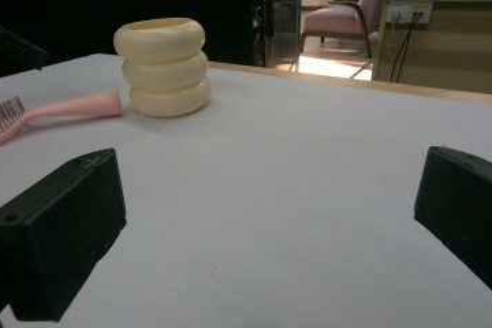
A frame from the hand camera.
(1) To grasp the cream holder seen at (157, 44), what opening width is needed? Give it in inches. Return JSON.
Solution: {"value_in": 3.9}
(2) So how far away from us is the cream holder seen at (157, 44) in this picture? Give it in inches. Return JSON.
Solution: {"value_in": 12.2}
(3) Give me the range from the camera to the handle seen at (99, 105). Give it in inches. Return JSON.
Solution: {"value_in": 14.1}
